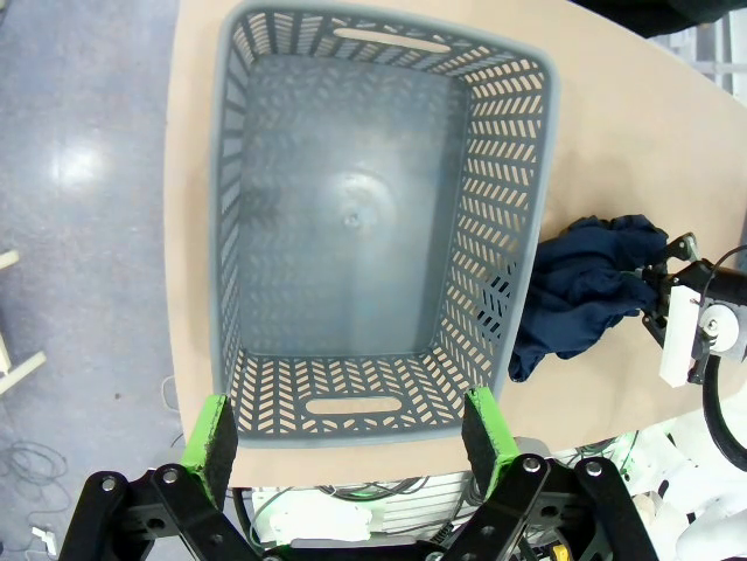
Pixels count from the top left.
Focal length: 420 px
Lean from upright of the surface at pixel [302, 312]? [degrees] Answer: 89
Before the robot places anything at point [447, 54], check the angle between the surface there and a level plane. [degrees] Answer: 88
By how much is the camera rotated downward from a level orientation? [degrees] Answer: 66
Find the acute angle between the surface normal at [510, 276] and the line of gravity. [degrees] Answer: 89
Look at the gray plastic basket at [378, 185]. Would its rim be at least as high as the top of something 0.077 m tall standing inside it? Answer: Yes.
